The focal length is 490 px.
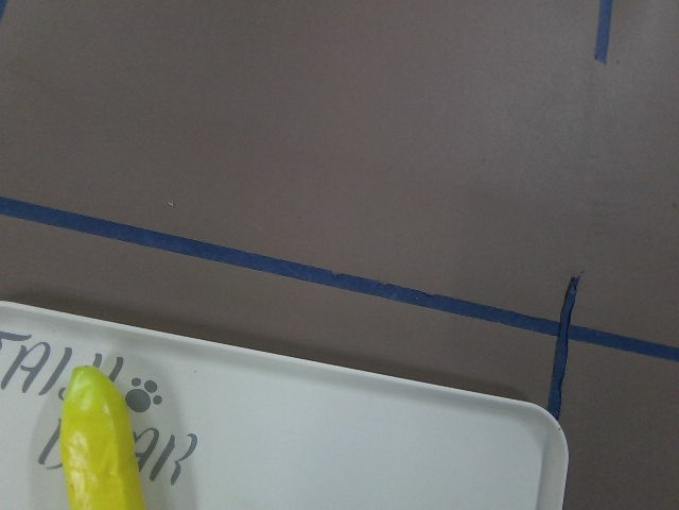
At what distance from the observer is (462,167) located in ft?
1.115

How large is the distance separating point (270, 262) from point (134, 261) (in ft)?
0.263

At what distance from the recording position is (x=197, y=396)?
11.45 inches

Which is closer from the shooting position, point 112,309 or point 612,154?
point 112,309

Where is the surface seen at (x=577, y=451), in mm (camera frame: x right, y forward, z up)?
(161, 333, -130)

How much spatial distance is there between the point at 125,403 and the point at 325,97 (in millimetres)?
222

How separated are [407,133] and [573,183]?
0.127 m

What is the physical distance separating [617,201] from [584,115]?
68 millimetres

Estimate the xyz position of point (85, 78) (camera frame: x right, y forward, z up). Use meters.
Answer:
(-0.155, 0.300, 0.109)

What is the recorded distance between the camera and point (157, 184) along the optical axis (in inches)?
11.85

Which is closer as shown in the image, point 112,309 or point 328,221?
point 112,309

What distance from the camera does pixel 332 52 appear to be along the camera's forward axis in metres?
0.331

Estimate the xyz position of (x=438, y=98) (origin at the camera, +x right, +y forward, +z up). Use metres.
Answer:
(0.068, 0.342, 0.111)

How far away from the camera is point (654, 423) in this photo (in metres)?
0.346

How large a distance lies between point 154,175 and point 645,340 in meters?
0.353

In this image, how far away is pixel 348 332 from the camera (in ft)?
1.026

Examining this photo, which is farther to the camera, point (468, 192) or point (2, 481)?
point (468, 192)

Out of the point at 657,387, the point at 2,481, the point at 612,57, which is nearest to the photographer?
the point at 2,481

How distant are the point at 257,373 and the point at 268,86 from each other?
0.598 feet

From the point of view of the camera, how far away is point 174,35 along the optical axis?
0.313m

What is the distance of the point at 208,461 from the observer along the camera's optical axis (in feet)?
0.945

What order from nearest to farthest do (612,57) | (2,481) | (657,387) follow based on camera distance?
(2,481) → (657,387) → (612,57)

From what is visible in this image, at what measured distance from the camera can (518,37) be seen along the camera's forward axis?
360mm
